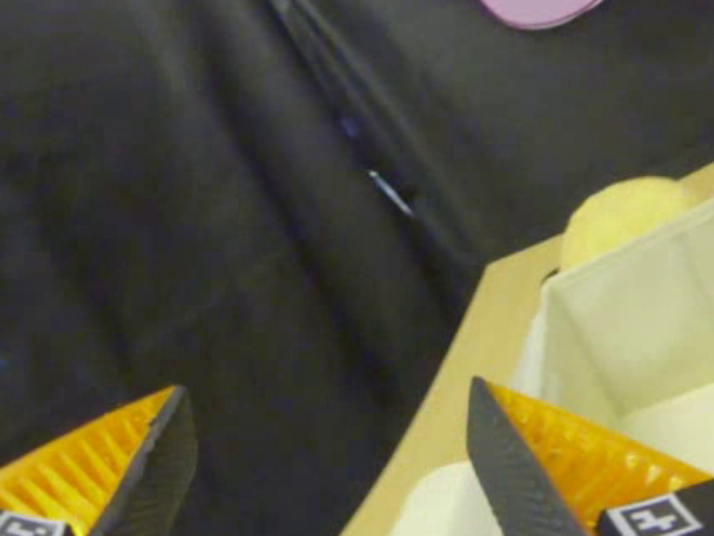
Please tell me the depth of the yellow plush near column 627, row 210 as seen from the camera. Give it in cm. 52.4 centimeters.
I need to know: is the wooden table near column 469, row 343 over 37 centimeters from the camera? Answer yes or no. Yes.
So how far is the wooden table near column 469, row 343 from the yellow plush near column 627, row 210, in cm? 33.4 centimeters.
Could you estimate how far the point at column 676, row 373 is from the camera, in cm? 35.3 centimeters.
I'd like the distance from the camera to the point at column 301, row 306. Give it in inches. 34.7 inches.
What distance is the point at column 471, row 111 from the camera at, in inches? 39.0 inches.
